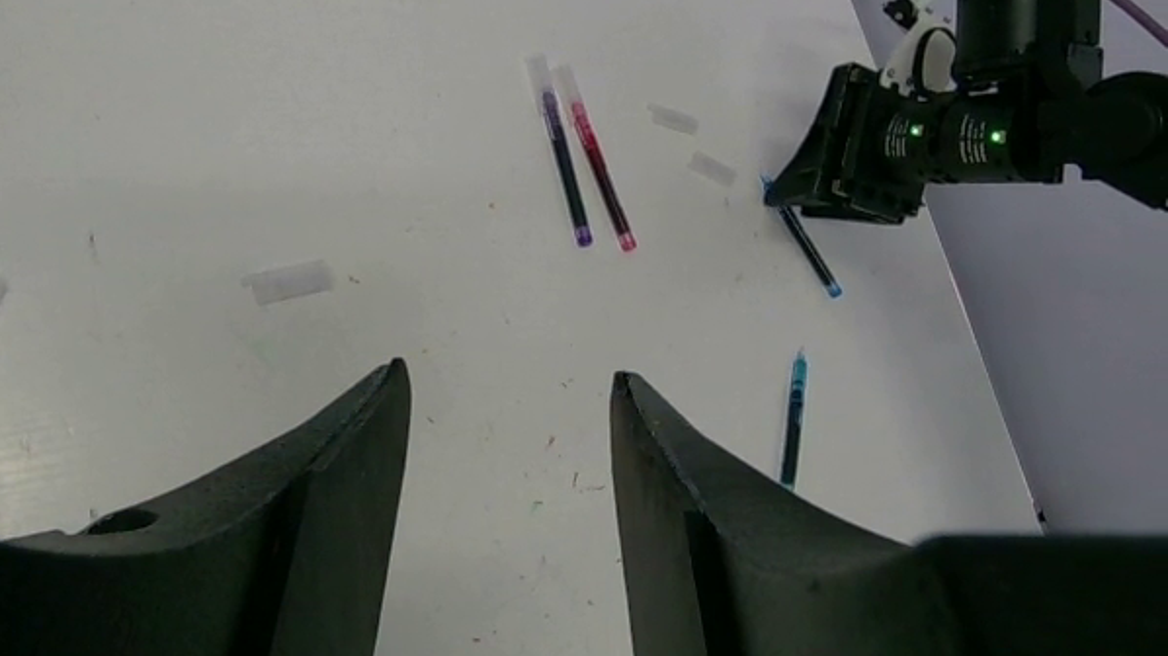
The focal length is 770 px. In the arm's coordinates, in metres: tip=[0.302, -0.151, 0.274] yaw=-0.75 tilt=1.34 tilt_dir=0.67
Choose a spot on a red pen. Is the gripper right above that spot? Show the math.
Red pen: at (567, 84)
Where the gripper would land: (235, 522)
Gap right in the image: about 0.175 m
Gap up in the image: about 0.316 m
Image right, in the arm's axes = (cos(yaw), sin(yaw)) = (cos(-0.75), sin(-0.75)) = (0.732, -0.682)
Image up, in the arm's axes = (-sin(yaw), cos(yaw)) = (0.682, 0.732)
Move = gap right * image right + gap up * image up = 0.175 * (0.732, -0.682) + 0.316 * (0.682, 0.732) = (0.344, 0.112) m
New position = tip + move = (0.302, -0.151) + (0.344, 0.112) = (0.646, -0.039) m
Distance to move = sqrt(0.344^2 + 0.112^2) = 0.362 m
Lined up (within 0.02 m)? 0.362 >= 0.02, so no
